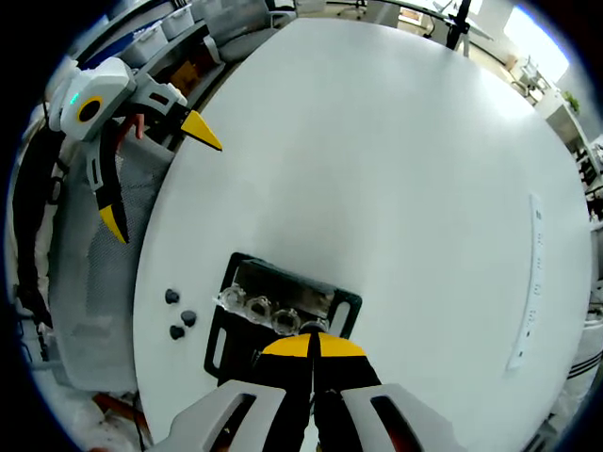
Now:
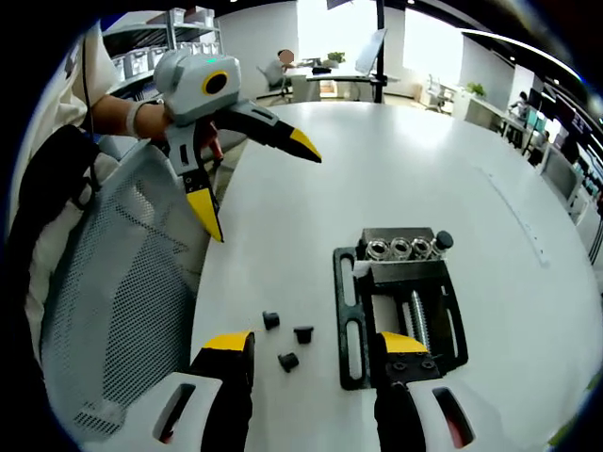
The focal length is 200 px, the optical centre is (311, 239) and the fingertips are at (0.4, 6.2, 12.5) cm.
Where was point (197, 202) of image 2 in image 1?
[105, 217]
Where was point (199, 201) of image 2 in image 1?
[106, 217]
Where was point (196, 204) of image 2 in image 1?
[105, 219]
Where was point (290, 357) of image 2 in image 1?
[177, 331]
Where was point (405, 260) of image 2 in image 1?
[261, 322]
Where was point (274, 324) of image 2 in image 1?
[174, 301]
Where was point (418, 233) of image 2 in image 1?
[305, 296]
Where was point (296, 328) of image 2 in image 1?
[186, 311]
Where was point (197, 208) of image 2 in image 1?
[105, 222]
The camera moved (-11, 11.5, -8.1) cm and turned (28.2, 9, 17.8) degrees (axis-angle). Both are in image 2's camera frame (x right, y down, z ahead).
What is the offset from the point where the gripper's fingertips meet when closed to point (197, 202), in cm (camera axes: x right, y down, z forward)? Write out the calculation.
In image 1: (105, 217)
Lens distortion: too large to triangulate
Estimated depth ≈ 14.5 cm
Right of the camera ≈ -9.5 cm
Down from the camera ≈ -3.0 cm
Offset = (right, down, depth) − fingertips = (-9.5, -3.0, 14.5) − (0.4, 6.2, 12.5) = (-9.9, -9.2, 2.0) cm
Between the fingers? no
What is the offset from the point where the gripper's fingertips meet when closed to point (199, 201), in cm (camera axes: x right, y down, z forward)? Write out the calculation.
In image 1: (106, 217)
Lens distortion: too large to triangulate
Estimated depth ≈ 14.5 cm
Right of the camera ≈ -9.3 cm
Down from the camera ≈ -3.1 cm
Offset = (right, down, depth) − fingertips = (-9.3, -3.1, 14.5) − (0.4, 6.2, 12.5) = (-9.7, -9.3, 2.0) cm
Between the fingers? no
